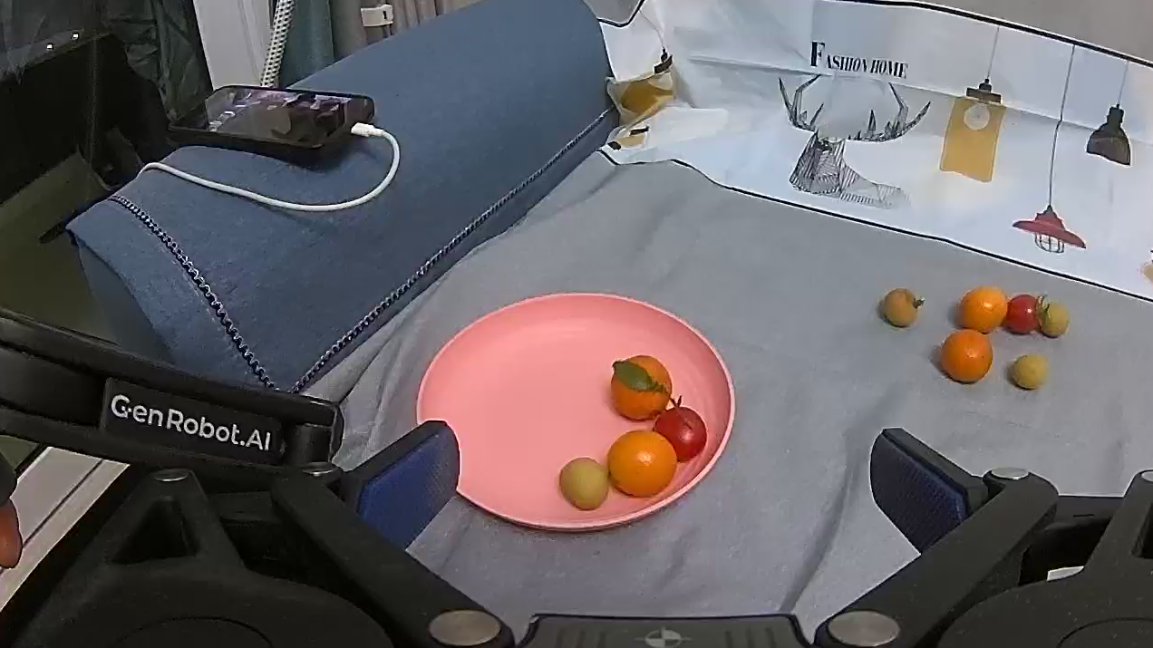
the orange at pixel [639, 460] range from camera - 37 centimetres.
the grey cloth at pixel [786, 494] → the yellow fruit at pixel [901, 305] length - 20 centimetres.
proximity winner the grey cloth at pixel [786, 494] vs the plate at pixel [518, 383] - The grey cloth.
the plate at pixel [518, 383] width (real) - 20 centimetres.
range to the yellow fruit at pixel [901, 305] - 50 centimetres.
